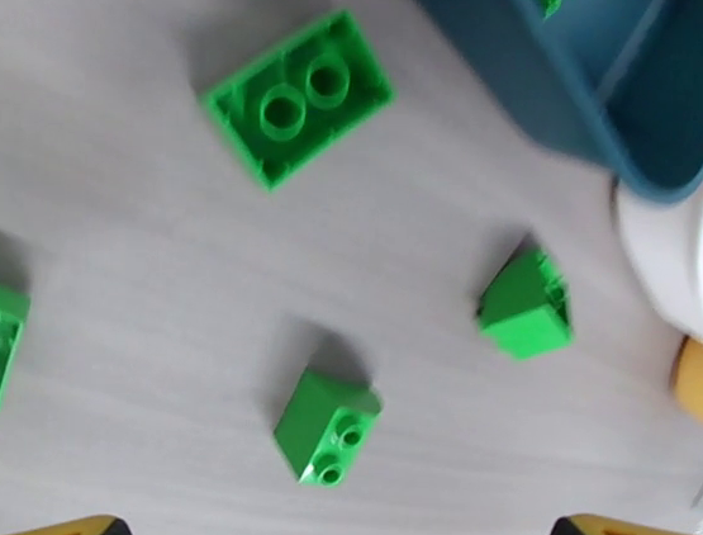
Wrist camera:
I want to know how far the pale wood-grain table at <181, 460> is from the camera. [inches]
7.1 in
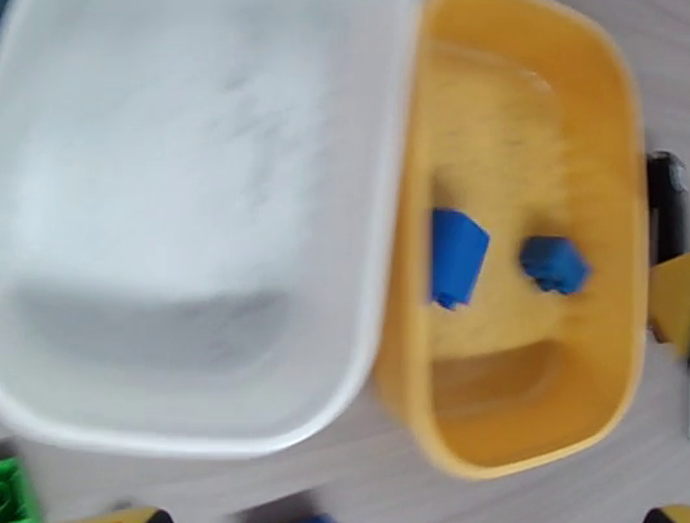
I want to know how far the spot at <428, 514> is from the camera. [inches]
11.8 in
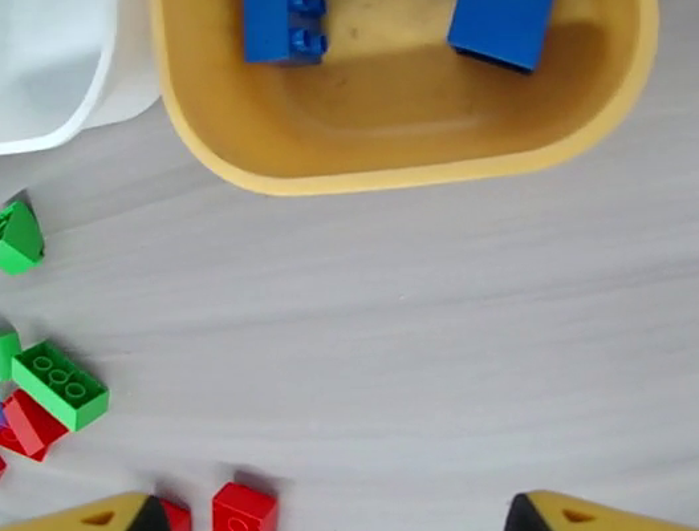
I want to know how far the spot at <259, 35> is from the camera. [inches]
7.8 in
